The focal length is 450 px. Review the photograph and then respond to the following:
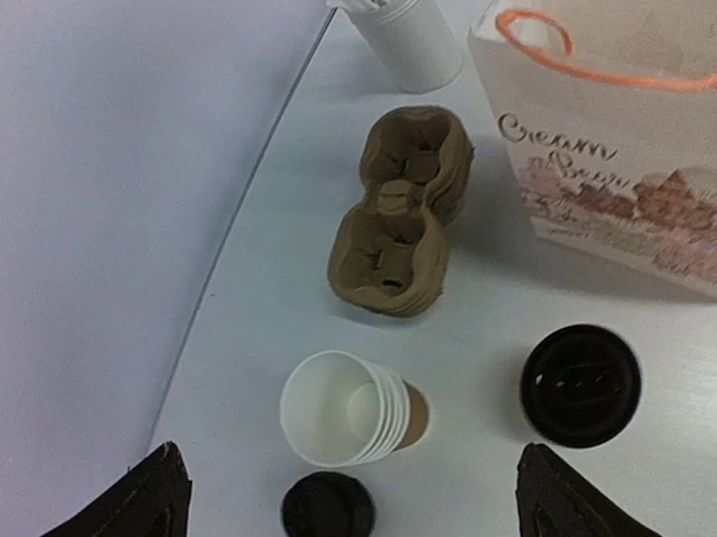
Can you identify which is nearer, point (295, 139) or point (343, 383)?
point (343, 383)

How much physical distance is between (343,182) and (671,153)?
436mm

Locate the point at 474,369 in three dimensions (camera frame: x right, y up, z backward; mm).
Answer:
(111, -98, -413)

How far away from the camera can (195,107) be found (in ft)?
1.963

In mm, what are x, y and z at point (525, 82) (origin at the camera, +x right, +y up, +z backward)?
(90, 99, -212)

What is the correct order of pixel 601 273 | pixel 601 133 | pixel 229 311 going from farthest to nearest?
pixel 229 311, pixel 601 273, pixel 601 133

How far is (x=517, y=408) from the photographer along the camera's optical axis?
0.379m

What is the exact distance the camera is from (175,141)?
585 millimetres

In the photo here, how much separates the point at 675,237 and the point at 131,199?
610 millimetres

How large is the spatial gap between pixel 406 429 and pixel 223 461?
12.25 inches

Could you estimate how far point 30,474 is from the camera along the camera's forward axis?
17.94 inches

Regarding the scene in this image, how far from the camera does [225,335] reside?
23.47 inches

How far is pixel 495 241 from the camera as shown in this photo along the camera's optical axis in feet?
1.464

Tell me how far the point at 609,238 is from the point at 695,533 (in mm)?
275

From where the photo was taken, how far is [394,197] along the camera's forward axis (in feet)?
1.375

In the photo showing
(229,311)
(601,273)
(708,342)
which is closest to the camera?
(708,342)

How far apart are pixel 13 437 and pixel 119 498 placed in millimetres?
580

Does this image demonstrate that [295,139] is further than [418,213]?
Yes

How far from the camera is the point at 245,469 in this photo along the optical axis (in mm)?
503

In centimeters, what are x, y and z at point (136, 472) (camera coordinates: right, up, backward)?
(-4.5, -4.2, -7.7)

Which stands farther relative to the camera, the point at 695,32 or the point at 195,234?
the point at 195,234

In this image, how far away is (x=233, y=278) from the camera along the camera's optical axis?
62.4 cm

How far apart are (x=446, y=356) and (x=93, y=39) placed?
0.567m
